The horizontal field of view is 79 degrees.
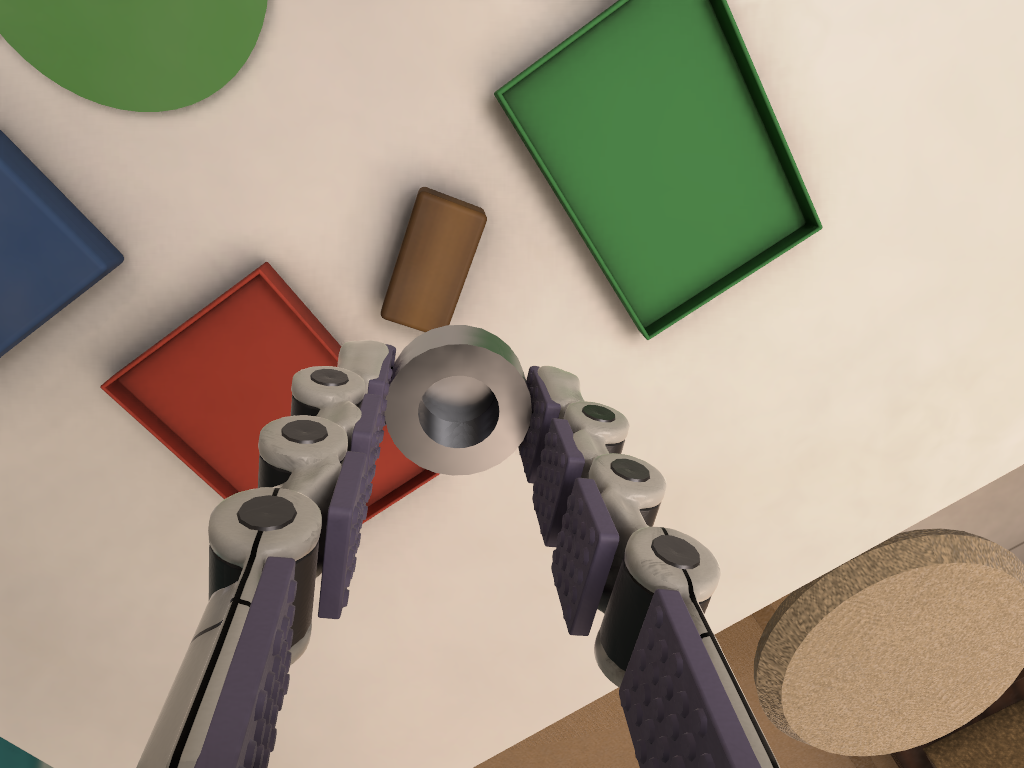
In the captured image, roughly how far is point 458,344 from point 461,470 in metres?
0.034

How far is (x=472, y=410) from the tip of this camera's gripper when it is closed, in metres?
0.020

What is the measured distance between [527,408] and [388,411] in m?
0.034

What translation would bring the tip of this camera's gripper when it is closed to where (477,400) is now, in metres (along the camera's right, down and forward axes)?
(0.003, -0.006, 0.019)

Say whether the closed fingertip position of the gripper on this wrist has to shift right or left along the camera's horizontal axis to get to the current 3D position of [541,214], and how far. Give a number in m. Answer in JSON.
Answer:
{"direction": "right", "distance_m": 0.027}

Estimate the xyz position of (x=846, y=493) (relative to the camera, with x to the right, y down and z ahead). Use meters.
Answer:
(0.219, 0.072, 0.410)

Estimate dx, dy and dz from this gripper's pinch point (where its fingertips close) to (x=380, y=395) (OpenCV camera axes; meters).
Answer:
(-0.017, -0.008, -0.010)

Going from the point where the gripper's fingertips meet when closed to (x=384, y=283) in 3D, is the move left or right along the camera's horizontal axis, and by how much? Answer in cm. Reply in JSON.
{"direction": "left", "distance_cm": 5.3}

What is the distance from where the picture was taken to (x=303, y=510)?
3.55 inches

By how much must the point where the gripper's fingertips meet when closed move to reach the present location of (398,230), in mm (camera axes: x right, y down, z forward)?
(-44, -87, 162)

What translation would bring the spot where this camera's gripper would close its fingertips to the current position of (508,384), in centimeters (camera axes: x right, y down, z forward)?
(1.2, -1.0, 0.3)

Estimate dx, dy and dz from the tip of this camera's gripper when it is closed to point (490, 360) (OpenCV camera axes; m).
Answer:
(0.007, -0.016, 0.000)

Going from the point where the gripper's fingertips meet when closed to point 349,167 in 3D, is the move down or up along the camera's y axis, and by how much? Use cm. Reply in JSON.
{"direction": "up", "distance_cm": 11.3}

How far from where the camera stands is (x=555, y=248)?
1.059 feet

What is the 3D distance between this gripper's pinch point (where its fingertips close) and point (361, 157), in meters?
0.197

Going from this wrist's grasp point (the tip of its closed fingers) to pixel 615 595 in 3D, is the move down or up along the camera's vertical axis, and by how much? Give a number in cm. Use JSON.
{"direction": "down", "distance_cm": 2.4}

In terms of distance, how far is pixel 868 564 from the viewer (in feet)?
2.876

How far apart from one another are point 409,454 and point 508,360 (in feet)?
0.114

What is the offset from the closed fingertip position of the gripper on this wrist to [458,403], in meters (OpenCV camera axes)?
(-0.002, -0.005, 0.019)

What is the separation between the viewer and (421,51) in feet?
0.918
